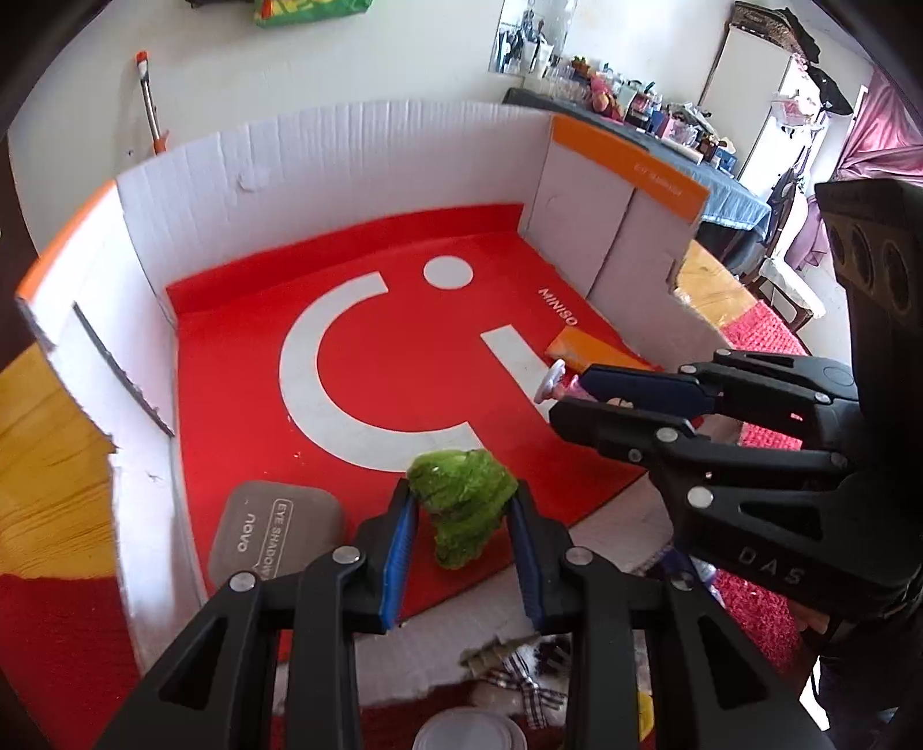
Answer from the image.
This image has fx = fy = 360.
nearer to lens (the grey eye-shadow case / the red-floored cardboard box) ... the grey eye-shadow case
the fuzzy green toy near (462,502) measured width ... 1.2 inches
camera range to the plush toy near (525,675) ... 3.9 inches
